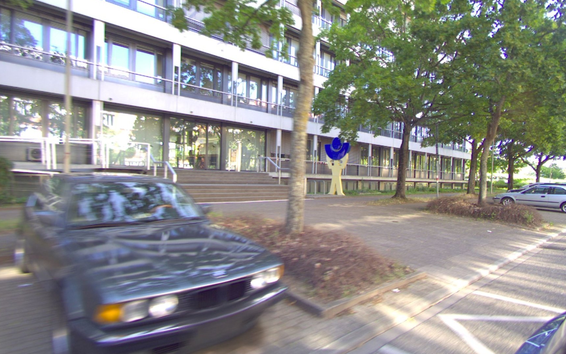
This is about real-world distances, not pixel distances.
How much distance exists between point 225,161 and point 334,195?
7.42 meters

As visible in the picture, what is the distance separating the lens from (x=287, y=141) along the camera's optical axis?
24392 mm

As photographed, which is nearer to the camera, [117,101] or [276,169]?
[117,101]

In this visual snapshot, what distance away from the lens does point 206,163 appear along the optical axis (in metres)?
20.1

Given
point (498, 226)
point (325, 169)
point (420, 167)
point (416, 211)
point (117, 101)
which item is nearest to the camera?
point (498, 226)

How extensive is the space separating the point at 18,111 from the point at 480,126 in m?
23.8

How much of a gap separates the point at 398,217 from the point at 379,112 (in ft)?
15.4

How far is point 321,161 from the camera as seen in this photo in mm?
27213

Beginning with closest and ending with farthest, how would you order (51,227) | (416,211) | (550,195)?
1. (51,227)
2. (416,211)
3. (550,195)

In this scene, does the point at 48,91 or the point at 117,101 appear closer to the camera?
the point at 48,91

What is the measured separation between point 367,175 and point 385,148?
19.6 feet

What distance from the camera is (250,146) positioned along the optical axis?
2276 cm

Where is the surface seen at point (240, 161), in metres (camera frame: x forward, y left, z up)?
(22.28, 2.89, 1.05)

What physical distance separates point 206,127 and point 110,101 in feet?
25.9

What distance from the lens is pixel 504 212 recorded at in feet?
38.1

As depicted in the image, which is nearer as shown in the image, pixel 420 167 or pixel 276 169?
pixel 276 169

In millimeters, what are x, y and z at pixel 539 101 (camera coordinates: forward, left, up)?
(10994, -8467, 2396)

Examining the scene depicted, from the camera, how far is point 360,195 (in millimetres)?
20187

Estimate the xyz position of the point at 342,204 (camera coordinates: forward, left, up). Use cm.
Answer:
(1434, -262, -118)

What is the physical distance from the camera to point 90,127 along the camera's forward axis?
15.6 meters

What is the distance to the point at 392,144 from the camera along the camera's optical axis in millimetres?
32186

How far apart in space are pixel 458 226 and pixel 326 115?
7.04 m

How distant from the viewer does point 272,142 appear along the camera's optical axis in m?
23.4
